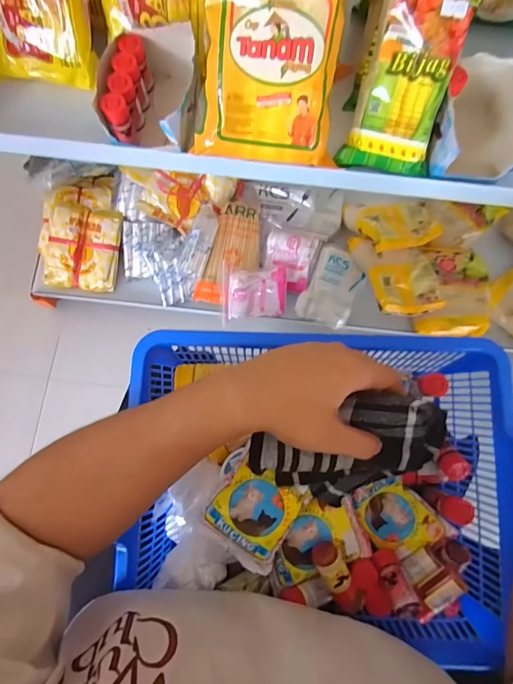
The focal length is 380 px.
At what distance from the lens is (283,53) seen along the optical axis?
0.325 metres

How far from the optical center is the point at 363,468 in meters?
0.309

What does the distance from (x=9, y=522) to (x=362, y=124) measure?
1.486 feet

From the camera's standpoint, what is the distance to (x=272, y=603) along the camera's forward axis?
0.974ft

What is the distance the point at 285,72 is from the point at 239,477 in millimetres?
356

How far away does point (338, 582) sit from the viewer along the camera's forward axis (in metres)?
0.331

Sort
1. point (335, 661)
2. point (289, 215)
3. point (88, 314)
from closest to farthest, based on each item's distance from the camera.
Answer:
point (335, 661), point (289, 215), point (88, 314)

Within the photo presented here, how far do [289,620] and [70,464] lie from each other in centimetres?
19.5

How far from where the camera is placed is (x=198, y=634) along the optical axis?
0.835ft

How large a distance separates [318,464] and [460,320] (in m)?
0.611

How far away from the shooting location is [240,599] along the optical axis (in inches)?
11.62

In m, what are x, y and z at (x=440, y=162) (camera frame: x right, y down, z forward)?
(0.190, -0.185, 0.395)

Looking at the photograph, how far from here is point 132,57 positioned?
0.379m

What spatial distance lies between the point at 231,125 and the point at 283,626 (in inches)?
16.43

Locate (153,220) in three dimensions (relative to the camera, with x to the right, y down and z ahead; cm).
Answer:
(-21.2, -25.0, 79.0)

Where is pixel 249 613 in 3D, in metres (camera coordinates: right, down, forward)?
(-0.005, 0.199, 0.281)

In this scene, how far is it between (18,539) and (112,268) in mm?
638

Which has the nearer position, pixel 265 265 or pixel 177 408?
pixel 177 408

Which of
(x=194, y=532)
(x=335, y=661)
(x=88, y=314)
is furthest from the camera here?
(x=88, y=314)

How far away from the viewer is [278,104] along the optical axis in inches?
13.67

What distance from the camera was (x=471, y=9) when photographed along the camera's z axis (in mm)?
331

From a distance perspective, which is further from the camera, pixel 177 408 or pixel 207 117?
pixel 207 117

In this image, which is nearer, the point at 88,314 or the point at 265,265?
the point at 265,265
